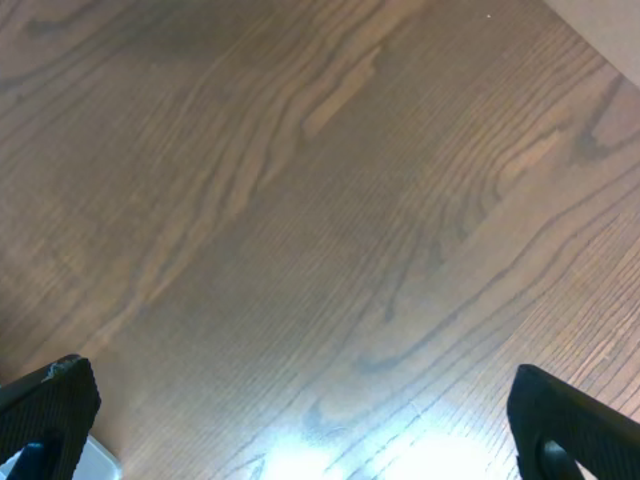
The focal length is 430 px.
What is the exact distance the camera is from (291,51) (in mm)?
435

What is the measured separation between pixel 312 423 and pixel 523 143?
349mm

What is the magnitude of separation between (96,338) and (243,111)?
0.264 metres

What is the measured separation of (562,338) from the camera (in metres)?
0.439

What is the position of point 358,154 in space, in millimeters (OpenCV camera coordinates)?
(37, -86, 434)

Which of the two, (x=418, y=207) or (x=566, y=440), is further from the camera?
(x=418, y=207)

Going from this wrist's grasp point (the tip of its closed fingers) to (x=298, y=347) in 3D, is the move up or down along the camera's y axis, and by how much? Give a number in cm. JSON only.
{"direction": "down", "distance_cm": 6.9}

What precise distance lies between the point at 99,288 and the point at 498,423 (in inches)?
16.11

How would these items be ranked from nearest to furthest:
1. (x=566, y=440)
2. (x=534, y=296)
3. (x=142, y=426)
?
(x=566, y=440) → (x=142, y=426) → (x=534, y=296)

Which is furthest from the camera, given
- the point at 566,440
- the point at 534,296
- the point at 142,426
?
the point at 534,296

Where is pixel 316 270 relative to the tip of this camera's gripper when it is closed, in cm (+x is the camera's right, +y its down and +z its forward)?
(0.2, -0.5, 32.9)

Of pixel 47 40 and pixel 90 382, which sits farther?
pixel 47 40

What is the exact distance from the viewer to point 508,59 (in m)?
0.452

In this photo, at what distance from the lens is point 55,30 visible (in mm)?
417

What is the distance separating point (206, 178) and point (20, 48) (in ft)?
0.754

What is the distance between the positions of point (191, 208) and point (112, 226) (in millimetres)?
79

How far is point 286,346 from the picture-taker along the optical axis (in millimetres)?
417

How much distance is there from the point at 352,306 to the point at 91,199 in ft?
0.907

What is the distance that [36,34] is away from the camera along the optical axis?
1.364ft

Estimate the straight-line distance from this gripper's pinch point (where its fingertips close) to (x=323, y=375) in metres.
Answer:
0.338

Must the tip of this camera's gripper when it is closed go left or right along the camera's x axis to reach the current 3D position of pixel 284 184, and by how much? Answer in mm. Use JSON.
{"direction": "left", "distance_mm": 30}

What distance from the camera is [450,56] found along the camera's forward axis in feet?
1.467

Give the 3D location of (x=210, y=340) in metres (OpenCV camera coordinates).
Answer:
(-0.106, 0.097, 0.412)

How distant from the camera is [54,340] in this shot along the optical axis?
401 mm

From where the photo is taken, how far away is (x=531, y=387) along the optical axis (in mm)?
89

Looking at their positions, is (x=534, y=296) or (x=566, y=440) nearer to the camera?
(x=566, y=440)

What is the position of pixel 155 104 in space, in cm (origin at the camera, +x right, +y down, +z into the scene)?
(-16.5, -13.5, 42.1)
